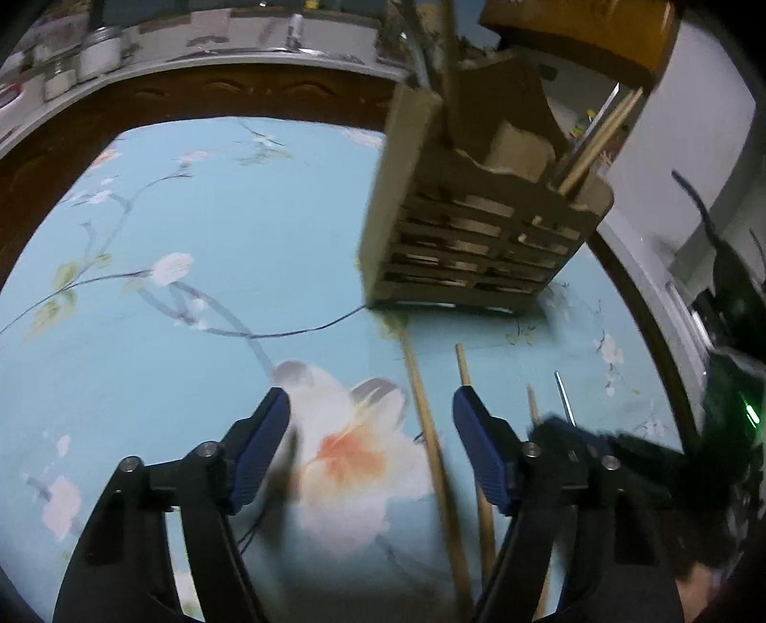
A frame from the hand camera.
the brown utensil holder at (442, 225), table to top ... 12.9 cm
